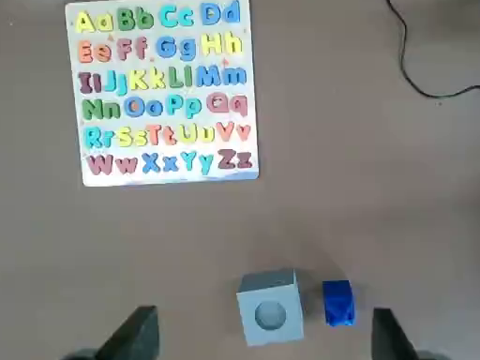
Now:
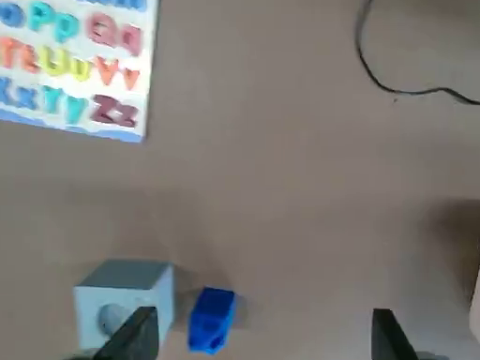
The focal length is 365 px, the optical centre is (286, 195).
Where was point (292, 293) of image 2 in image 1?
[394, 271]
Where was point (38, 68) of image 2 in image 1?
[177, 141]
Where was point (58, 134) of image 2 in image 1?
[197, 185]
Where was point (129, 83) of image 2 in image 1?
[243, 136]
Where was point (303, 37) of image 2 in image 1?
[362, 74]
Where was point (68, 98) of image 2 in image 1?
[201, 157]
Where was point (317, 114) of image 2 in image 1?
[384, 127]
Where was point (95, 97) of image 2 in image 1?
[220, 152]
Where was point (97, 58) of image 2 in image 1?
[218, 124]
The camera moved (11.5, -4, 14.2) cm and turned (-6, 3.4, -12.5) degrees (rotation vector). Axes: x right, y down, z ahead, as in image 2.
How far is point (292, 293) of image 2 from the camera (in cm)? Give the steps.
Match in image 1: (394, 271)
Lens distortion: small
Without the rotation = (394, 271) rotated by (6, -3.4, 12.5) degrees = (355, 250)
Shift in x = 355 - 292 = 63 px
Pixels from centre = 355 - 286 = 69 px
Depth = (focal length * move right - pixels from centre * move ahead) / shift = (365 * 11.5 - 69 * 14.2) / 63 = (4197.5 - 979.8) / 63 = 3217.7 / 63 = 51.1 cm
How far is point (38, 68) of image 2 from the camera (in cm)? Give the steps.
Match in image 1: (177, 141)
Lens distortion: small
Without the rotation = (177, 141) rotated by (6, -3.4, 12.5) degrees = (169, 74)
Shift in x = 169 - 38 = 131 px
Pixels from centre = 169 - 286 = -117 px
Depth = (focal length * move right - pixels from centre * move ahead) / shift = (365 * 11.5 - (-117) * 14.2) / 131 = (4197.5 - (-1661.4)) / 131 = 5858.9 / 131 = 44.7 cm
